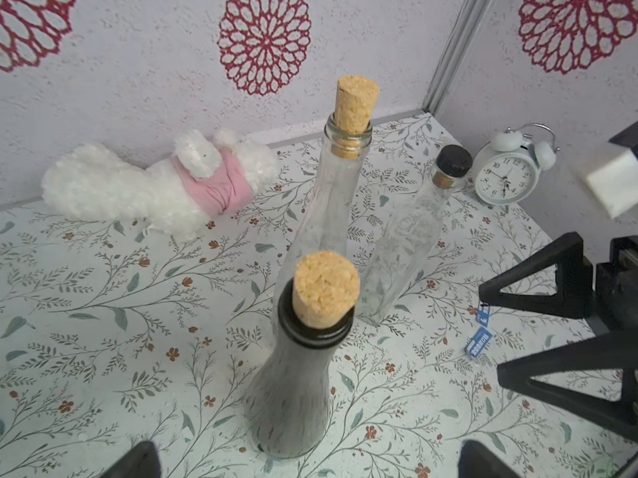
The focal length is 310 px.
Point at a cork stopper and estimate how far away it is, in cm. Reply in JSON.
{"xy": [358, 90], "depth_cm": 16.2}
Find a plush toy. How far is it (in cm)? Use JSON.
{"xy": [205, 182], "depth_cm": 43.3}
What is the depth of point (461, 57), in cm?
71.4
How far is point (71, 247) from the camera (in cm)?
47.3
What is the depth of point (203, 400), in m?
0.39
